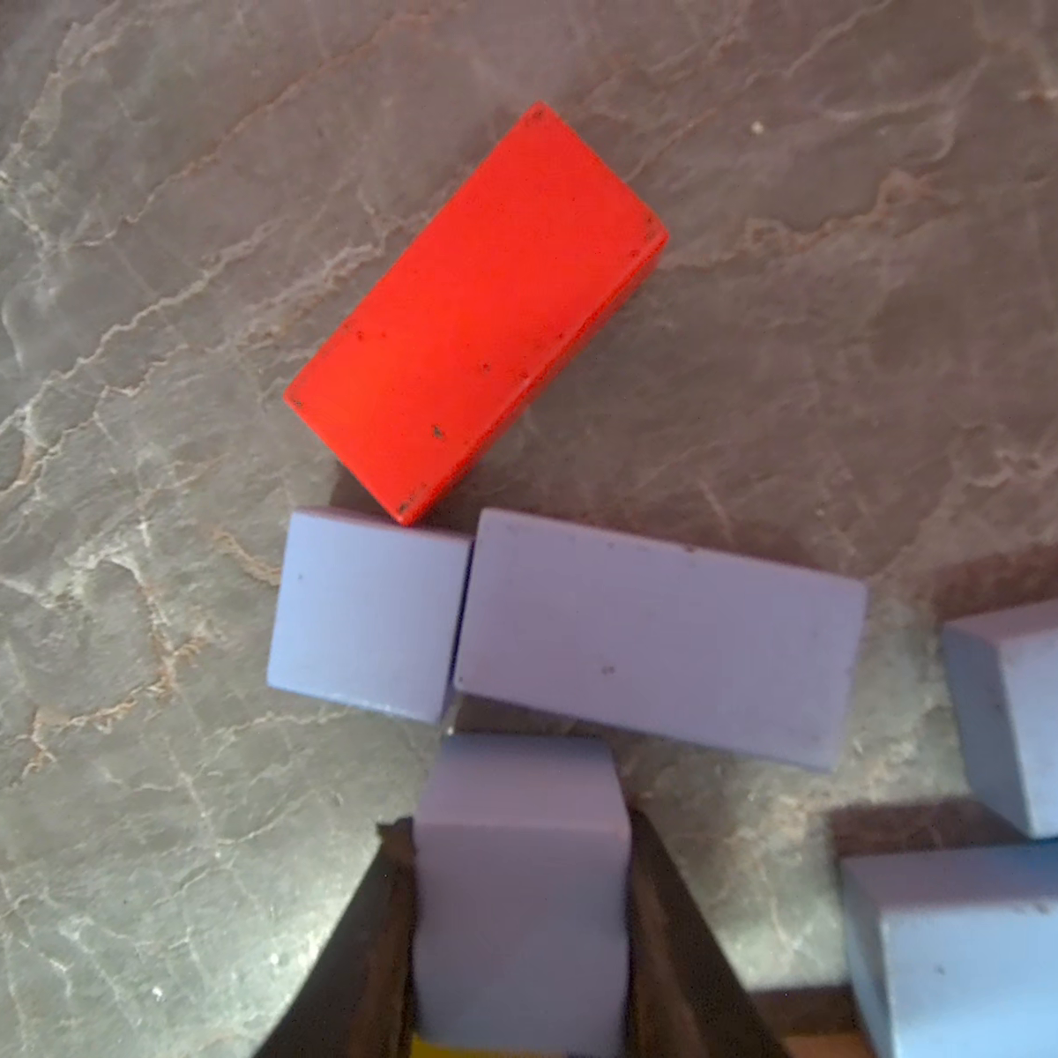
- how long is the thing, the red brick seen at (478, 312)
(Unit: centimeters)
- Maybe 6.0 centimeters.
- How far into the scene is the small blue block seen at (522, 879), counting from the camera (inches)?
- I'd say 3.1 inches.
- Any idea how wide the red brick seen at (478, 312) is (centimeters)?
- It measures about 3.0 centimeters.
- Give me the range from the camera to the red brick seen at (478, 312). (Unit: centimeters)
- Approximately 9.5 centimeters.
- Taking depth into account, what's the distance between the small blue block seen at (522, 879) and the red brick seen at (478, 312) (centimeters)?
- It comes to 7.7 centimeters.
